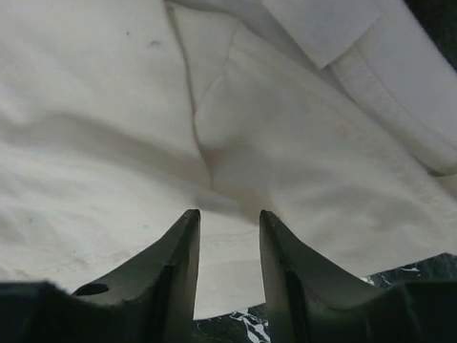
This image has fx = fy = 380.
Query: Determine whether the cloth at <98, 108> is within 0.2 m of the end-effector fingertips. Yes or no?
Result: Yes.
